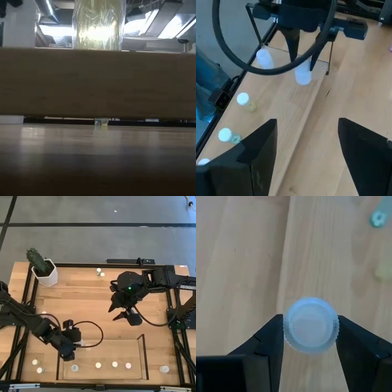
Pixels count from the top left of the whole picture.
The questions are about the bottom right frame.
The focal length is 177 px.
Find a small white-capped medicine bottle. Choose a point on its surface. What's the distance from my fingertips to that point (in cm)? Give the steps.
Where the fingertips would meet: at (311, 326), depth ≈ 11.0 cm
Small white-capped medicine bottle: at (311, 325), depth ≈ 9.9 cm
Forward = object depth - fingertip depth = 9.9 - 11.0 = -1.1 cm
Right of the fingertips ≈ -0.1 cm
Down from the fingertips ≈ -0.2 cm
Distance = √(forward² + right² + down²) = √((-1.1)² + (-0.1)² + (-0.2)²) = 1.1 cm
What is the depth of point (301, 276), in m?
0.23
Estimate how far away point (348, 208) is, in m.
0.26
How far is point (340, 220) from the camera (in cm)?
25.5
